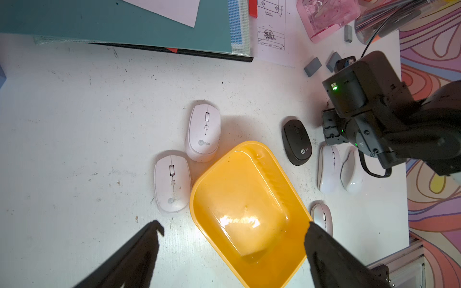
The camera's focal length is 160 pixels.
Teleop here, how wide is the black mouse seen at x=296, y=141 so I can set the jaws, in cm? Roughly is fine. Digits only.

6

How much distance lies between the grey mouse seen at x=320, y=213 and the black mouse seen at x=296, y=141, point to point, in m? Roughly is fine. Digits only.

0.18

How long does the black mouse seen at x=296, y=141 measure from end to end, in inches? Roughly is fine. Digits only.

4

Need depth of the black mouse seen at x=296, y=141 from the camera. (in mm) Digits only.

354

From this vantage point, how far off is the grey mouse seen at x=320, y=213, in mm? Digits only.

386

